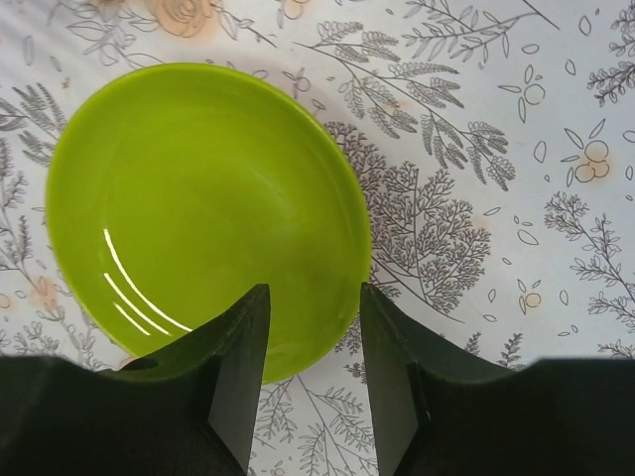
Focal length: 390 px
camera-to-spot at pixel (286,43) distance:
6.6 inches
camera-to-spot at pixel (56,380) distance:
1.4 inches
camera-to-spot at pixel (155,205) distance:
7.4 inches
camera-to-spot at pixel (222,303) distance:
7.9 inches
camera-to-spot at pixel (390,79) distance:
6.5 inches
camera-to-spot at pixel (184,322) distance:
8.0 inches
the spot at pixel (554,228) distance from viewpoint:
6.9 inches
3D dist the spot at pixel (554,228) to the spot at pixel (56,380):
7.6 inches
